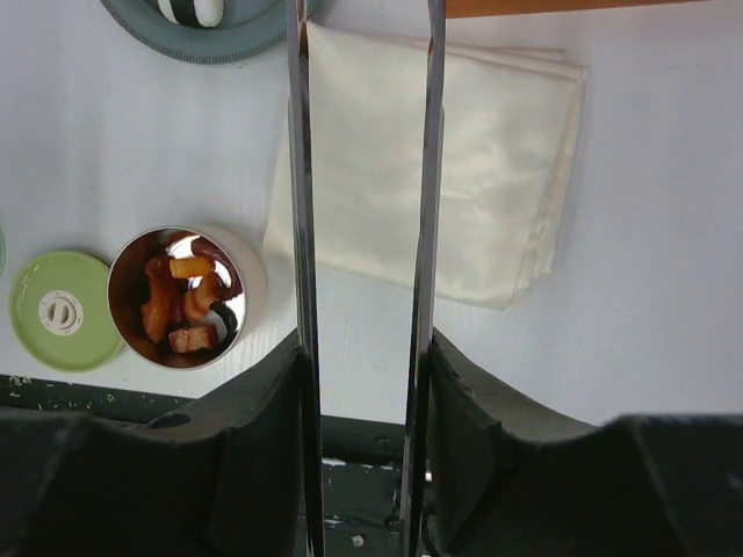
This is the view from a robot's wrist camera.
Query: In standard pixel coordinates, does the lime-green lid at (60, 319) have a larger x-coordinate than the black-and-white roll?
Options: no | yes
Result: no
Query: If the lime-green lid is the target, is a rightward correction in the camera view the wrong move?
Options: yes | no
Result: yes
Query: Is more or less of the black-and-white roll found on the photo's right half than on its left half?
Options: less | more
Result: less
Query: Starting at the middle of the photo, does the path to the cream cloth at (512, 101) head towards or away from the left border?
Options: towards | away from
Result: away from
